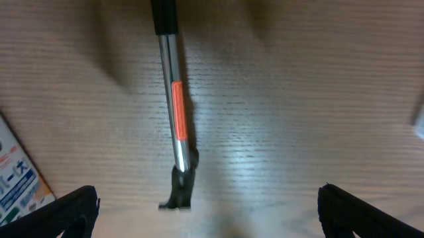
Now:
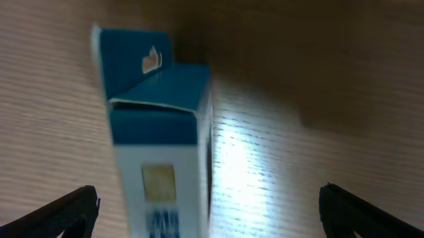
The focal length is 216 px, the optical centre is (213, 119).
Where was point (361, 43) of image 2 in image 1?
[85, 10]
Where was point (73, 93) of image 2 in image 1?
out of view
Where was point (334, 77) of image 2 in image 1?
[80, 45]
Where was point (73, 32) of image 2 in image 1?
out of view
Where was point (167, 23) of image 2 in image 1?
out of view
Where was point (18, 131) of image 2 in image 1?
out of view
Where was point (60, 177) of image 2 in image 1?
out of view
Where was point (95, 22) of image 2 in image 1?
out of view
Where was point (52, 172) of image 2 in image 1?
out of view
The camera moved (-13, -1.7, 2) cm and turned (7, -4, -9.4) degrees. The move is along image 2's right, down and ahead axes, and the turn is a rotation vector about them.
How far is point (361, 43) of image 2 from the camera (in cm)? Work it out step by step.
Same point in image 1: (85, 10)
Lens distortion: small
Without the rotation = (85, 10) rotated by (-7, 4, 9.4) degrees = (126, 28)
Parallax in x = 126 - 361 = -235 px
Pixels from centre = 126 - 213 = -87 px
Depth = (focal length × move right - pixels from centre × move ahead) / parallax = (216 × (-13) - (-87) × 2) / (-235) = (-2808 - (-174)) / (-235) = -2634 / (-235) = 11.2 cm
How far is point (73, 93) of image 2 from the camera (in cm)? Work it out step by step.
Same point in image 1: out of view, so can't triangulate
Depth ≈ 13.0 cm
